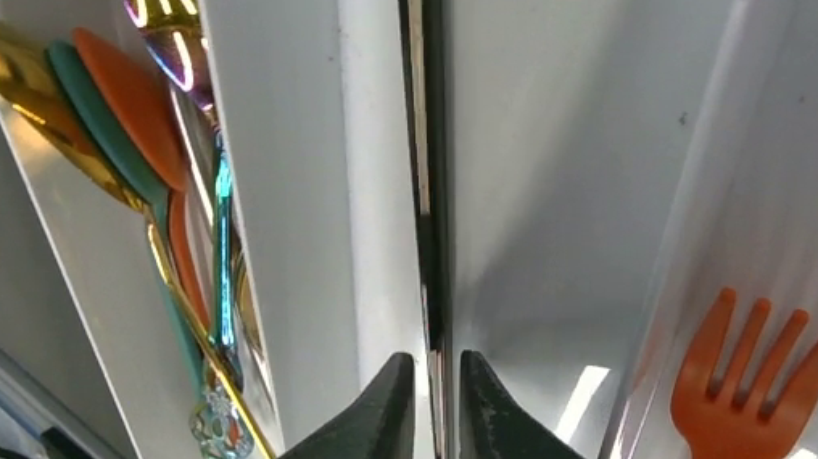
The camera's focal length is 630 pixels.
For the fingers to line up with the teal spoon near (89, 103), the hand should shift 7.6 centimeters left.
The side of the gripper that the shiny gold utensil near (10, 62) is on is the left.
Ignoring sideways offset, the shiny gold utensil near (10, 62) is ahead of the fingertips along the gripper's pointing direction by 3.9 centimeters.
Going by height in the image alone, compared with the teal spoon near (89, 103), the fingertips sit lower.
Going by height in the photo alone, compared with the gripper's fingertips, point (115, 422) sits lower.
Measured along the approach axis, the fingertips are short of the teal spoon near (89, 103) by 3.7 centimeters.
